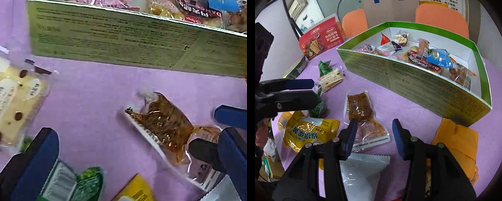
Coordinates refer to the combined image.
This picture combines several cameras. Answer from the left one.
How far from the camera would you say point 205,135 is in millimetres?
183

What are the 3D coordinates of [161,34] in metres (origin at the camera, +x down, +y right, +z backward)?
(-0.051, 0.030, -0.173)

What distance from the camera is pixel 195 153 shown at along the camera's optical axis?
6.66 inches

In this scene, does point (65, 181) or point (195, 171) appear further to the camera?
point (195, 171)

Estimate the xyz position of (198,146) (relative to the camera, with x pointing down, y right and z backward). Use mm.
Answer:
(36, 56, -168)

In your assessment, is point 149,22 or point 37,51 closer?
point 149,22

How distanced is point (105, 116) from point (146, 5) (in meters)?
0.113

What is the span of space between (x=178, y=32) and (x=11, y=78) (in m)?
0.138

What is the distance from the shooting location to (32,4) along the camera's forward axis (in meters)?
0.140

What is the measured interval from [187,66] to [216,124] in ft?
0.212

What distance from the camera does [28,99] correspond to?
168 millimetres

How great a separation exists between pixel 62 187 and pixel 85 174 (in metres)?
0.019

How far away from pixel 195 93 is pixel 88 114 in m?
0.107

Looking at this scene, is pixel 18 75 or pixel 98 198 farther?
pixel 18 75

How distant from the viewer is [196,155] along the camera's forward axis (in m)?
0.168

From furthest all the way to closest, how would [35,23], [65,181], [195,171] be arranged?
[195,171] → [35,23] → [65,181]

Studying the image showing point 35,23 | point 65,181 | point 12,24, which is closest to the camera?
point 65,181

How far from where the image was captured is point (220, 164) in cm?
15.7

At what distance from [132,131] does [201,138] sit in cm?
5.7

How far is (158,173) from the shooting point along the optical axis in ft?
0.602

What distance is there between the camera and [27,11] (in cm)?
14.6

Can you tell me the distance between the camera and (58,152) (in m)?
0.110

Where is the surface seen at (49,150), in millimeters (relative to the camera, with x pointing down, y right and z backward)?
(23, -34, -101)
